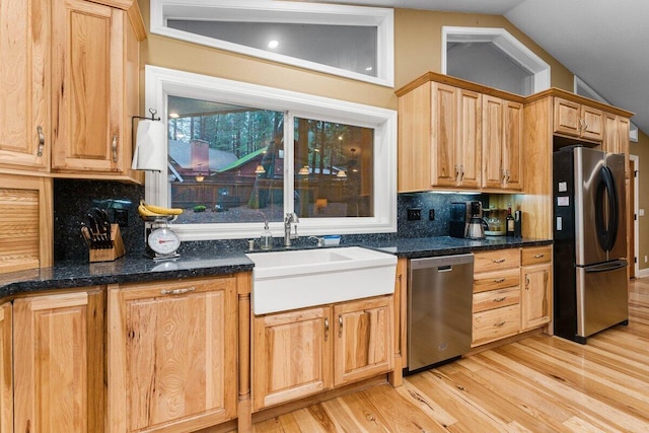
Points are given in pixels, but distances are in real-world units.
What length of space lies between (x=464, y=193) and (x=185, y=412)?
290cm

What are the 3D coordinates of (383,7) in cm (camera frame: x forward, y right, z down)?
(278, 54, -189)

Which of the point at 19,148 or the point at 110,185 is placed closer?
the point at 19,148

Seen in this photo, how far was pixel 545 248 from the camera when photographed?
114 inches

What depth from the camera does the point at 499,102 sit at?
9.62 feet

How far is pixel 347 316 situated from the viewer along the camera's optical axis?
6.19ft

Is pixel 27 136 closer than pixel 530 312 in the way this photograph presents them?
Yes

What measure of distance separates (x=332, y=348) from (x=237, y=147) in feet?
5.35

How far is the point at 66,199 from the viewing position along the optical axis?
1779mm

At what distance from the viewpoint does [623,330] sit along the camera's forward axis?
10.0 ft

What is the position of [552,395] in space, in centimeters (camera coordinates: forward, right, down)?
(198, 147, 116)

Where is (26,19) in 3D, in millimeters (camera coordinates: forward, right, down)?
(1393, -1351, -893)

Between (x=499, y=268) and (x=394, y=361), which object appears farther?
(x=499, y=268)

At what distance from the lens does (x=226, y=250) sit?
7.14 ft

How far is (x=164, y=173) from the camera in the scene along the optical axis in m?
2.07

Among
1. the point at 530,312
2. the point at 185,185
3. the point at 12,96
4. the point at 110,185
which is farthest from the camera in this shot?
the point at 530,312

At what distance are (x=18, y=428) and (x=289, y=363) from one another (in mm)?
1135

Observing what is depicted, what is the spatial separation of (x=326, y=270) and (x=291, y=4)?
214 cm

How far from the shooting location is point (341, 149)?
2830mm

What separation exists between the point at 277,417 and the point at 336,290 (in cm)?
82

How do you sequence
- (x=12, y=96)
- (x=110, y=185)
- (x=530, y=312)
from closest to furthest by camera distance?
(x=12, y=96), (x=110, y=185), (x=530, y=312)

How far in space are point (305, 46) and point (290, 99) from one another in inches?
23.4

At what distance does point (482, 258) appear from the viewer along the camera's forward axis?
97.4 inches
